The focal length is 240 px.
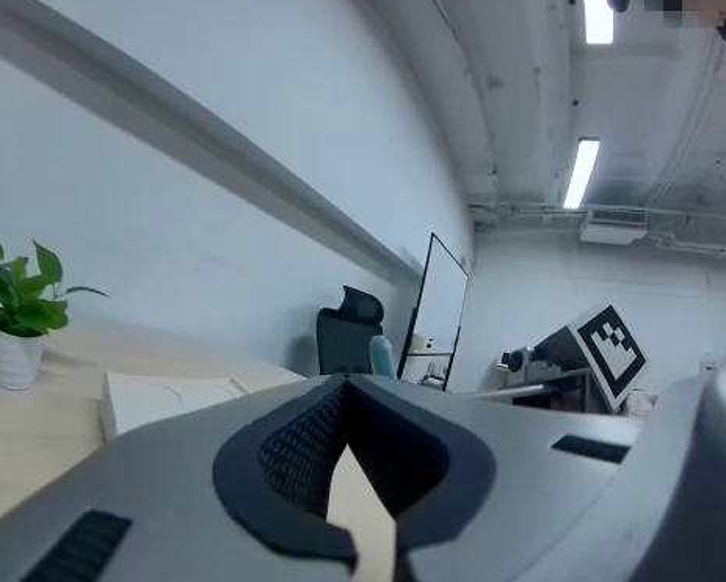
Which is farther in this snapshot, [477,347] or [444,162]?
[477,347]

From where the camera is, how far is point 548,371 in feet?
0.479

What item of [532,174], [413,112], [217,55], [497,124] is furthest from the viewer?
[532,174]

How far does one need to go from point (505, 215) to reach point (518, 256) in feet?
2.460

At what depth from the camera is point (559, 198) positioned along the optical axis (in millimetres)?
2854

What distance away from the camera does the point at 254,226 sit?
3.074 feet

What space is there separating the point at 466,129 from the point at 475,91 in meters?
0.552

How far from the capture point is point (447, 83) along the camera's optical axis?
169.0 centimetres

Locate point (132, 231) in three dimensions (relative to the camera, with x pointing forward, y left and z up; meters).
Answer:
(0.557, 0.749, 0.166)

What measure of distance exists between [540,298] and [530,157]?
7.076ft

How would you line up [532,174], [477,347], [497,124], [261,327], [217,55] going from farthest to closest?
[477,347] > [532,174] > [497,124] > [261,327] > [217,55]

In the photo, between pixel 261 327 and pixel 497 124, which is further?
pixel 497 124

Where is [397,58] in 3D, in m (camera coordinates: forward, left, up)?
(1.399, -0.327, 1.898)

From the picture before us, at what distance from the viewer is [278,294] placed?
1.106 metres

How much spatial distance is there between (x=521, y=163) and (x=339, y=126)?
2854 mm

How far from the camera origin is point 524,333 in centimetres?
337.3

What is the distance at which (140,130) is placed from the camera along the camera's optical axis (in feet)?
1.567

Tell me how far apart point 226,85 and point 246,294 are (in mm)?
830

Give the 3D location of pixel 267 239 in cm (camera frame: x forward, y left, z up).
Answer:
(100.2, 43.4, 22.8)

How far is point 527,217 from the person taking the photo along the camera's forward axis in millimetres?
3515

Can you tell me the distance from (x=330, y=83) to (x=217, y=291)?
114.4 centimetres

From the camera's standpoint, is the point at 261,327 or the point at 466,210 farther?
the point at 466,210

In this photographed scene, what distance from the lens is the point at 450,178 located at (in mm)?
2624
